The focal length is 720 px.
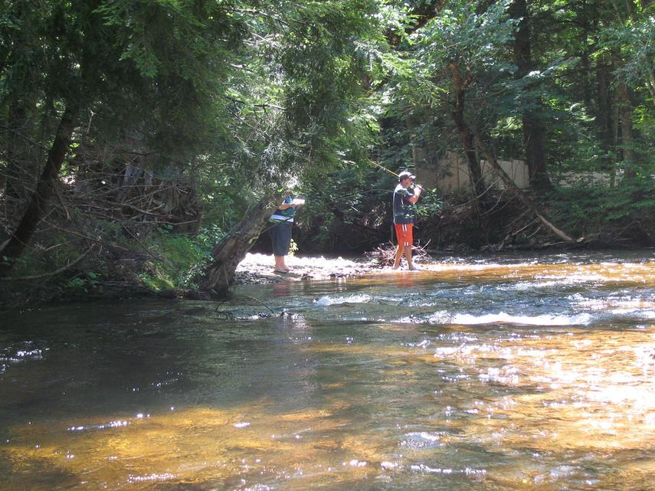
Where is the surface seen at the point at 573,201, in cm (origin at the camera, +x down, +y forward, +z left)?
(-128, 2108, -724)

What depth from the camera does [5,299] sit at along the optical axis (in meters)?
9.46

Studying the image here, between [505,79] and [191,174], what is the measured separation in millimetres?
14377

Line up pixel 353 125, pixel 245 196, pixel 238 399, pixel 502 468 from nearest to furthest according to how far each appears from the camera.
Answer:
pixel 502 468 < pixel 238 399 < pixel 353 125 < pixel 245 196

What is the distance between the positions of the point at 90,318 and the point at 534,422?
6117mm

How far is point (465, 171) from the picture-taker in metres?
23.5

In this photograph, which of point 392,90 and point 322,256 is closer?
point 392,90

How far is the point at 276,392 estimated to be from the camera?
15.8 ft

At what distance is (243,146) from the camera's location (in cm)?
842

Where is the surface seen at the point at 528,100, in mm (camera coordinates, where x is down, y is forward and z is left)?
(-4119, 20521, -5740)

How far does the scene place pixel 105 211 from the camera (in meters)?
9.95

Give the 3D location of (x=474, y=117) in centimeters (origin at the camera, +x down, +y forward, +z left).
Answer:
(-368, 2077, -424)

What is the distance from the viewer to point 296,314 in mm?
8828

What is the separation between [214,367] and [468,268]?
9955mm

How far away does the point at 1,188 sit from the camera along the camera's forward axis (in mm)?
9182

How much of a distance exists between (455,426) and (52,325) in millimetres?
5582

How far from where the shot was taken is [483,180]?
22.2m

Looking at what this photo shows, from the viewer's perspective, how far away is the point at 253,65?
26.8 feet

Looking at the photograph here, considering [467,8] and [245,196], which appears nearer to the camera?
[245,196]

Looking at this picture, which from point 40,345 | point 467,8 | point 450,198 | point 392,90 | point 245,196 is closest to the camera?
point 40,345

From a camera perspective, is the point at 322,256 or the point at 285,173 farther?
the point at 322,256

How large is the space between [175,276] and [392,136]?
14300 mm

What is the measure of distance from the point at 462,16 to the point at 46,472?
17212 mm
